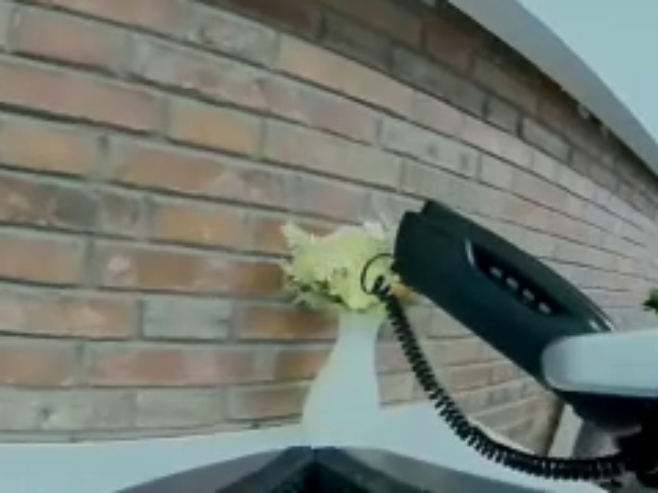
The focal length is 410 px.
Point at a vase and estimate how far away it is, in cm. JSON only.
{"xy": [342, 406], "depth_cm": 49.6}
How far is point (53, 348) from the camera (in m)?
0.405
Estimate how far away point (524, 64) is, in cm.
75.2
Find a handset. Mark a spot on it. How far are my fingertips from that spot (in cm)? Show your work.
Where the fingertips would meet: at (334, 440), depth ≈ 11.0 cm
Handset: at (472, 274), depth ≈ 23.4 cm
Ahead = object depth − fingertip depth = 23.4 − 11.0 = 12.4 cm
Right of the fingertips ≈ 9.0 cm
Down from the fingertips ≈ -3.9 cm
Straight-line distance = √(ahead² + right² + down²) = √(12.4² + 9.0² + (-3.9)²) = 15.8 cm
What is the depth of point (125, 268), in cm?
43.7
